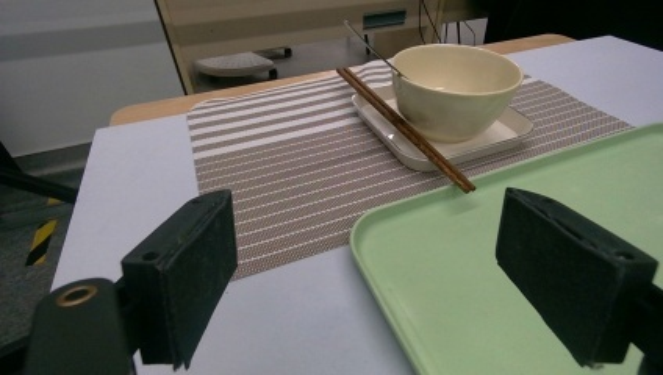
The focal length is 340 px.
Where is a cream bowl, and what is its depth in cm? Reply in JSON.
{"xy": [479, 78], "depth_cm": 35.6}
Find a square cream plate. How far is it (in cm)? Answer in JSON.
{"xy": [502, 136], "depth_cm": 34.3}
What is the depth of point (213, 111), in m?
0.399
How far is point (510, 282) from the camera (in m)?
0.217
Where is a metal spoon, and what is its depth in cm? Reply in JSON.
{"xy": [346, 21], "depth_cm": 142.9}
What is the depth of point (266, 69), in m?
1.814
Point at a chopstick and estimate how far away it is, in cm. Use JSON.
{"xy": [408, 132], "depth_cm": 31.3}
